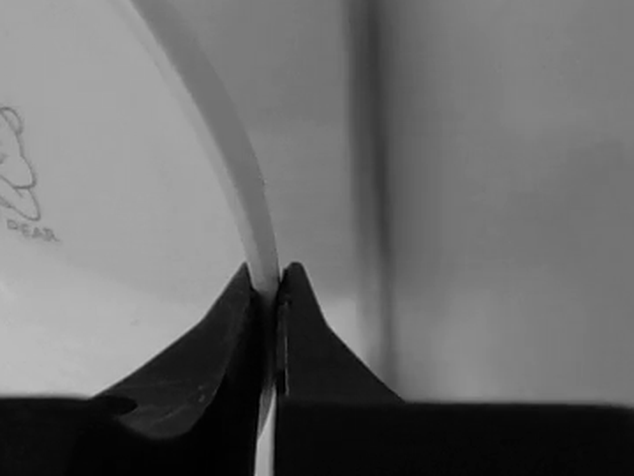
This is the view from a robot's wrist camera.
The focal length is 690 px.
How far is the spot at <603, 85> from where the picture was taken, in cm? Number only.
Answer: 19.2
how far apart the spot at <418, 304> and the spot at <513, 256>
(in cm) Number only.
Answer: 12.4
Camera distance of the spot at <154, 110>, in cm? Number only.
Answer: 14.4
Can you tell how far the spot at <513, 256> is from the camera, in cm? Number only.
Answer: 26.1
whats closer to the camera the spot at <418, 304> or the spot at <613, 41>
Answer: spot at <613, 41>
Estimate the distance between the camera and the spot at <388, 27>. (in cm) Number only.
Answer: 36.6
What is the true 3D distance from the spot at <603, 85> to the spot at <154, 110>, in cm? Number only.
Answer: 12.5
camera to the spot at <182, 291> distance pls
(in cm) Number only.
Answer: 16.9
